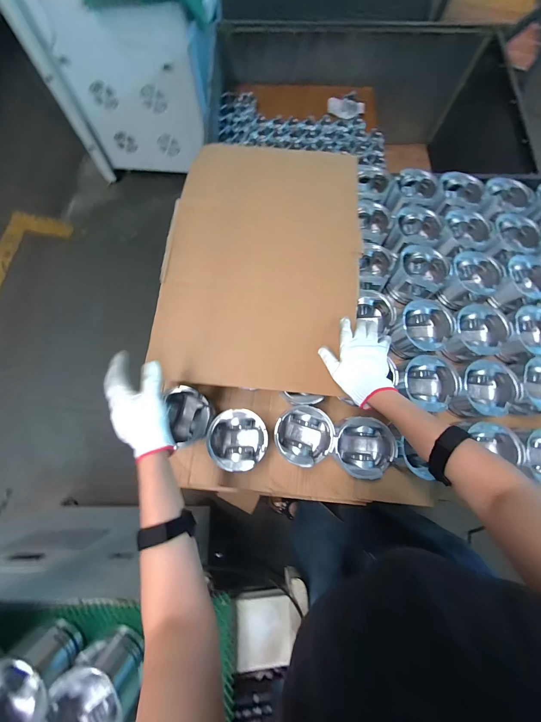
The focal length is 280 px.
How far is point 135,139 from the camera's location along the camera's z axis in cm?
150.6

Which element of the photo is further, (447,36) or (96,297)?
(96,297)

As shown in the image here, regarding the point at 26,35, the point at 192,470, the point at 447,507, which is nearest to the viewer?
the point at 192,470

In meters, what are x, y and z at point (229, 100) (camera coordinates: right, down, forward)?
(-0.174, -1.091, 1.179)

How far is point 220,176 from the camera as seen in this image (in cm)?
63.5

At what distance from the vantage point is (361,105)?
4.007 ft

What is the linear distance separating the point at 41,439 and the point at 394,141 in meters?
2.431

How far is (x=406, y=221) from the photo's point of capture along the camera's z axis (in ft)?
2.230

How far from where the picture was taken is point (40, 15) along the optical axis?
3.442ft

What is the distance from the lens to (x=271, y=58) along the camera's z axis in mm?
1191

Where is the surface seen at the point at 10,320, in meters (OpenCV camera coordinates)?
(-1.346, -0.208, 1.456)

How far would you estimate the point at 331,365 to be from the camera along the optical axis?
1.647 feet

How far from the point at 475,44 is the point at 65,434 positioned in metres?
2.479

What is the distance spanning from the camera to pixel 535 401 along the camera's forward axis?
21.93 inches

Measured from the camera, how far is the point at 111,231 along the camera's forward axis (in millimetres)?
1611

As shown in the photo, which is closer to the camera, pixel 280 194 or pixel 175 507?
pixel 175 507

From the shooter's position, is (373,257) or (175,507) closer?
(175,507)

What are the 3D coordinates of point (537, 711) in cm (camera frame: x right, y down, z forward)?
(15.3, 20.1, 16.1)

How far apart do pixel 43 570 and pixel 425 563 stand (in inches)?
33.64

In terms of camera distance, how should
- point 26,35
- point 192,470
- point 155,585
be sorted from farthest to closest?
1. point 26,35
2. point 192,470
3. point 155,585

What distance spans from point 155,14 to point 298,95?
1.961 feet

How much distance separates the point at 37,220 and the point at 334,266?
1961 millimetres

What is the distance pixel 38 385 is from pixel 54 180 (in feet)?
4.777
